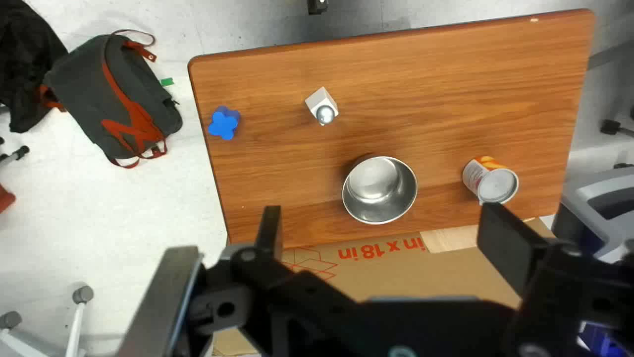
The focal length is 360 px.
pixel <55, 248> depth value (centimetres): 146.6
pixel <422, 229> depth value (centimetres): 67.6
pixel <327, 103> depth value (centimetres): 53.1
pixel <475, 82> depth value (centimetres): 56.4
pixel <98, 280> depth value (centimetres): 154.9
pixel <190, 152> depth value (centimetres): 134.7
